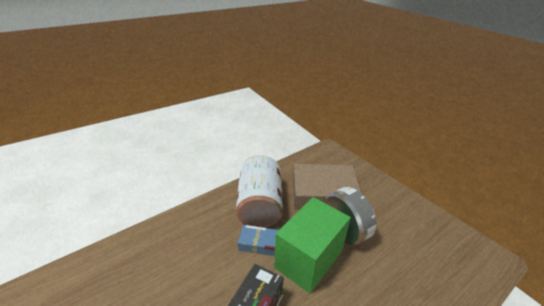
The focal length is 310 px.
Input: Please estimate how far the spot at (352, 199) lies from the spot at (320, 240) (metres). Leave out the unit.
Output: 0.087
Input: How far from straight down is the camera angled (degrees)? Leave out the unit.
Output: 54
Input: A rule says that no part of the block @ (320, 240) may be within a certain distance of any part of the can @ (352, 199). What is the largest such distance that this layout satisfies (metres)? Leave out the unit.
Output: 0.009
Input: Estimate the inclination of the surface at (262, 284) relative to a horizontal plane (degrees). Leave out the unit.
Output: 0
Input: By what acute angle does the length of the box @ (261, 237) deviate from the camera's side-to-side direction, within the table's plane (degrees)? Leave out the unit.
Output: 10
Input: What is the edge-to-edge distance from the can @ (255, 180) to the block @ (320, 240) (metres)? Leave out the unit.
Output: 0.036
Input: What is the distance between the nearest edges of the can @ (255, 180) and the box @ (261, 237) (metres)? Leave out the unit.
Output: 0.005
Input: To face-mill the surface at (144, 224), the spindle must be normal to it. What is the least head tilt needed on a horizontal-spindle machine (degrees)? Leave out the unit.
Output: 88
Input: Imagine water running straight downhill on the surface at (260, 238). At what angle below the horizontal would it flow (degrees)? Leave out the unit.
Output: 0
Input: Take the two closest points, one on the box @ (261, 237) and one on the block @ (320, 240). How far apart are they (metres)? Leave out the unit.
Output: 0.005
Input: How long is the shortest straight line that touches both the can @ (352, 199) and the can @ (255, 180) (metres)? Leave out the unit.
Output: 0.067
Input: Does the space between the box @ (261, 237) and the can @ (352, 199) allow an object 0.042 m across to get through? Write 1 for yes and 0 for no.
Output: 1
